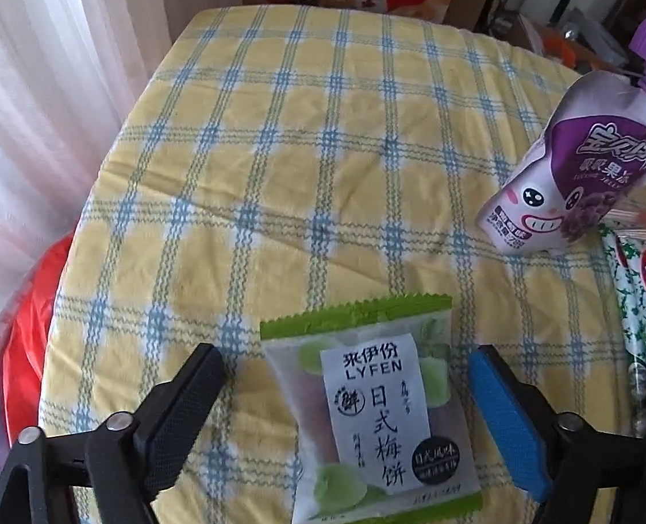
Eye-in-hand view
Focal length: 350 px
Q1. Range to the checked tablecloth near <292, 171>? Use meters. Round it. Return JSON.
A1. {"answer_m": 0.15}

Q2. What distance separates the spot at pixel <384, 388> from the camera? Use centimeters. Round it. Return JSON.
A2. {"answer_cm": 10}

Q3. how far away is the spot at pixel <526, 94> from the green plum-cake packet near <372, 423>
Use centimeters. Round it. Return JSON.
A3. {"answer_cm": 22}

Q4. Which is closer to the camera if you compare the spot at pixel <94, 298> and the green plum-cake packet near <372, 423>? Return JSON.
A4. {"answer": "green plum-cake packet near <372, 423>"}

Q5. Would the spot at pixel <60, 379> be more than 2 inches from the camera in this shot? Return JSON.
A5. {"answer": true}

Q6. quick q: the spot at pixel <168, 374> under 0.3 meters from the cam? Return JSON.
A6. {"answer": true}

